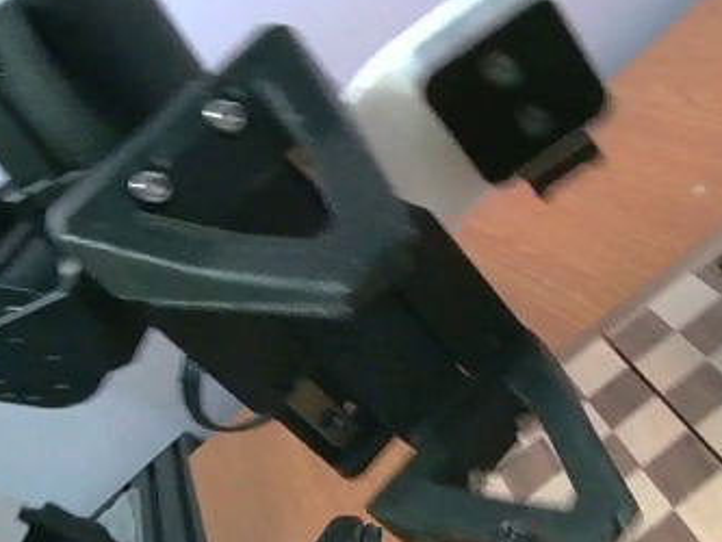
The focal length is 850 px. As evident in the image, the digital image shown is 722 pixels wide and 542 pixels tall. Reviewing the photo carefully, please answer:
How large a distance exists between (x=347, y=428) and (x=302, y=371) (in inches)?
1.13

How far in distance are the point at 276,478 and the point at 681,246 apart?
13.03 inches

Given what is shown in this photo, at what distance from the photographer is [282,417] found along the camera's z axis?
216 mm

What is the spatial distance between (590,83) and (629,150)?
17.76 inches

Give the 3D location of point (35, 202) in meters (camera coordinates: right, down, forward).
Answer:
(-0.104, -0.022, 0.280)

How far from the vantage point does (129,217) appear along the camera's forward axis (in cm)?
17.2

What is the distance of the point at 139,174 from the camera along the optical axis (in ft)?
0.59

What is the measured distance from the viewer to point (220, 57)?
0.72 metres

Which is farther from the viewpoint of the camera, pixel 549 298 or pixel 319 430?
pixel 549 298

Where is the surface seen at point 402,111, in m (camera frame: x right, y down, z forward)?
(0.011, -0.041, 0.219)

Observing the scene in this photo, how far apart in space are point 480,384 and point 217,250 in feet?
0.33

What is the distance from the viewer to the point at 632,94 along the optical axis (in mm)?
708

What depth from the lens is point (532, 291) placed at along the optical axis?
59.0 centimetres

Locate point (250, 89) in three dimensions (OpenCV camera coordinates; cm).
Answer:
(-2.3, -3.8, 18.0)

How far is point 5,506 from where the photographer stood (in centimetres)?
45.5

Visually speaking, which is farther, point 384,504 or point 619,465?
point 619,465

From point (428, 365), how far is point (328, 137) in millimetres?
93

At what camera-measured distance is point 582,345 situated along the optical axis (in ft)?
1.54

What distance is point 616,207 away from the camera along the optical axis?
600mm

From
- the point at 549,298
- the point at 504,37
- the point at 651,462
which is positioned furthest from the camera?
the point at 549,298

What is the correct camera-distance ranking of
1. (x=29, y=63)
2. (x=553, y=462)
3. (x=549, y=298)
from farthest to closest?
(x=549, y=298) → (x=553, y=462) → (x=29, y=63)

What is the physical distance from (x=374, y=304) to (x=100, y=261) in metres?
0.08

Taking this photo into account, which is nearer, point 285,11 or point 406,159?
point 406,159
